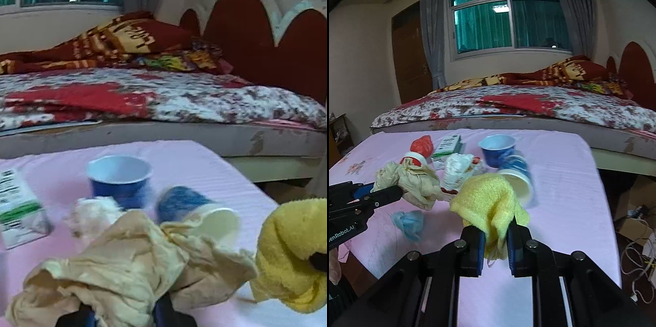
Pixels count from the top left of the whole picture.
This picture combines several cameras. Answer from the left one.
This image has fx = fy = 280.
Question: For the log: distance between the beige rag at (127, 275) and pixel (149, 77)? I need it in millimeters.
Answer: I'd say 989 mm.

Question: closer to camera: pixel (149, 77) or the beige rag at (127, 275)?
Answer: That would be the beige rag at (127, 275).

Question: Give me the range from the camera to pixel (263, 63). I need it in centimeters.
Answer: Looks like 126.3 cm.

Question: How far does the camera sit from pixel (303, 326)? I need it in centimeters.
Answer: I'd say 20.5 cm.

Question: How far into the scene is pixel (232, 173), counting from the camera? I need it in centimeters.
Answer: The depth is 49.0 cm.

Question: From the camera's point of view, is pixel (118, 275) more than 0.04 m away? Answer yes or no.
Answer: Yes.

